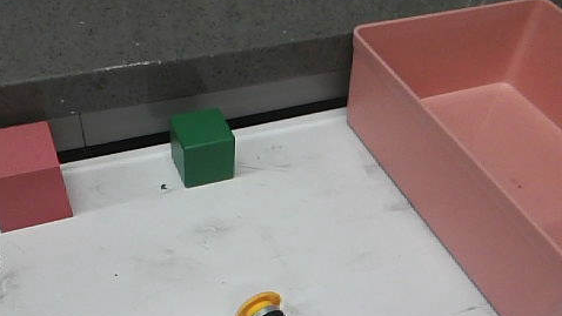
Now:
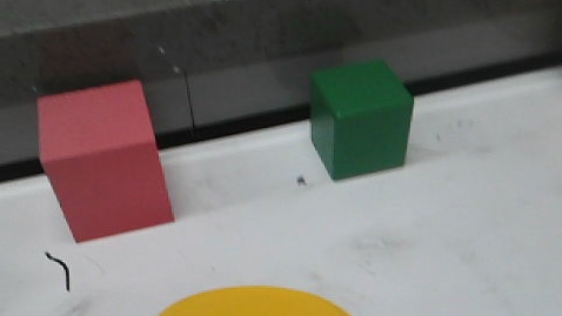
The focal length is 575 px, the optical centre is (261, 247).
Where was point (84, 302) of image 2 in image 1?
[11, 272]
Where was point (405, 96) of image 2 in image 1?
[229, 136]
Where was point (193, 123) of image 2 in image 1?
[85, 145]
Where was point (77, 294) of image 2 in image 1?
[5, 267]
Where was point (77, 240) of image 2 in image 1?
[2, 230]
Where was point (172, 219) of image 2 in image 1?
[71, 214]
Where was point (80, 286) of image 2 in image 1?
[7, 261]
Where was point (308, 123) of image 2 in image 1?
[169, 146]
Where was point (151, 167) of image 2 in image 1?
[56, 183]
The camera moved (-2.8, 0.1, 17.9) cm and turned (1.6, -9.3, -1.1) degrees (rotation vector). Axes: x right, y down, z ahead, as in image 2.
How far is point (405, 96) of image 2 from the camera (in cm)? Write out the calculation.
In image 1: (229, 136)
Lens distortion: small
Corrected for the turn = (229, 136) rotated by (-1.6, 9.3, 1.1) degrees = (325, 152)
Parallax in x = 325 − 405 = -80 px
Pixels from centre = 325 − 261 = 64 px
Depth = (focal length × move right − pixels from centre × move ahead) ÷ parallax = (575 × (-2.8) − 64 × 17.9) ÷ (-80) = (-1610 − 1145.6) ÷ (-80) = -2755.6 ÷ (-80) = 34.4 cm
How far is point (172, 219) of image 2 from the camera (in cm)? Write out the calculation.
In image 1: (71, 214)
Lens distortion: small
Corrected for the turn = (71, 214) rotated by (-1.6, 9.3, 1.1) degrees = (171, 228)
Parallax in y = 228 − 219 = 9 px, too small to triangulate
Estimated depth ≈ 34.3 cm
